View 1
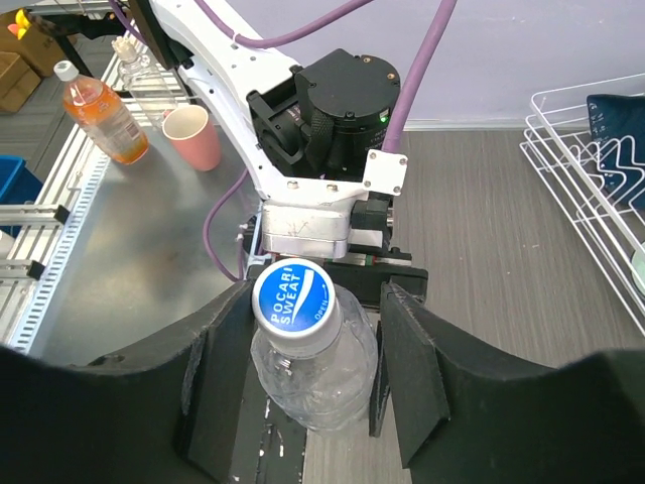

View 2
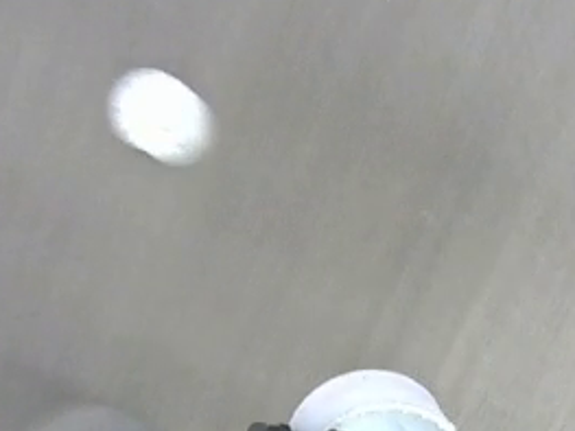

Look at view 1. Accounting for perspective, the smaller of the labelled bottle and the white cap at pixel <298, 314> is the white cap.
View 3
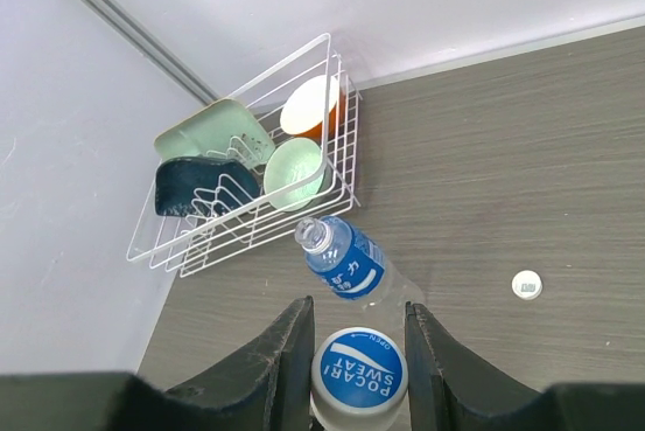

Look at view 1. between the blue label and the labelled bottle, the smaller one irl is the blue label.
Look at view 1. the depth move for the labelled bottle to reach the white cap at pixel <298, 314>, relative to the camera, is closer
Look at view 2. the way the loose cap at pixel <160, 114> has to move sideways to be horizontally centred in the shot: right.
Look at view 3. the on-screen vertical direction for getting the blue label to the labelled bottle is up
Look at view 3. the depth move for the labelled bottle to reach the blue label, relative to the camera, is closer
